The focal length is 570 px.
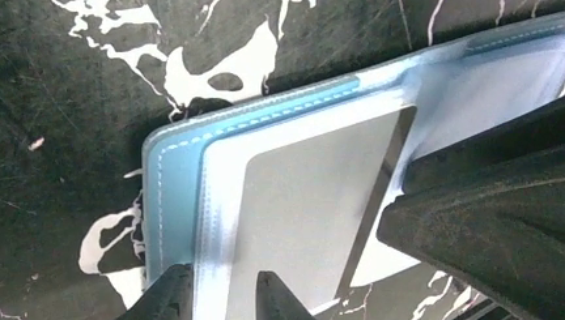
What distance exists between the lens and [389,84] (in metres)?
0.157

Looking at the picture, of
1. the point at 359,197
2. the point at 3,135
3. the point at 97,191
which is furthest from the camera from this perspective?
the point at 359,197

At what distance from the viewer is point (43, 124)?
0.107 m

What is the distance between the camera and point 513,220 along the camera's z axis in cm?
14.7

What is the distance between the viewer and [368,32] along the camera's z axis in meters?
0.146

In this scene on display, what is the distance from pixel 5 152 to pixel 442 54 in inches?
4.59

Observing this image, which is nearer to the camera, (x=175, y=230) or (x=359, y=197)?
(x=175, y=230)

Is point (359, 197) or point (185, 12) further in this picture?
point (359, 197)

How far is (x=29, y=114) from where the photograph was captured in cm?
10.4

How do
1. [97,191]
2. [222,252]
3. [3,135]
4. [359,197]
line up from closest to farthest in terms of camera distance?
[3,135] < [97,191] < [222,252] < [359,197]

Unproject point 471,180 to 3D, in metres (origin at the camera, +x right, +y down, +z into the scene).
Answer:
(0.048, 0.006, 0.151)

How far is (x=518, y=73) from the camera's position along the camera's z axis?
188 millimetres

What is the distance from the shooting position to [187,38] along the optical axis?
115mm

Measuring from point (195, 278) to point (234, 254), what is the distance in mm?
13

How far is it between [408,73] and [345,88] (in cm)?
2.1

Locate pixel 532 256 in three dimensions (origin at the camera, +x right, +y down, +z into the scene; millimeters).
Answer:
(63, 25, 148)

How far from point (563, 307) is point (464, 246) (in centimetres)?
2.8

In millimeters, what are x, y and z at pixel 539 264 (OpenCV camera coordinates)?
(65, 27, 147)

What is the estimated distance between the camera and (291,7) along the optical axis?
126 millimetres

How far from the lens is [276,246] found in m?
0.169

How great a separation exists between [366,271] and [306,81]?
98 mm

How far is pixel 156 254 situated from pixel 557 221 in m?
0.100
